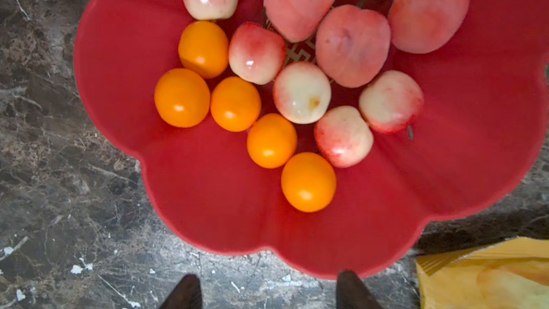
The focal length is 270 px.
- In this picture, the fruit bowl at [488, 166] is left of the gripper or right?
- right
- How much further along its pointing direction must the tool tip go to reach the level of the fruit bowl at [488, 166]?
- 0.059 metres
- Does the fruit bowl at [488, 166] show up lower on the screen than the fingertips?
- no
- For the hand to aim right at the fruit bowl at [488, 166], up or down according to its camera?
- up
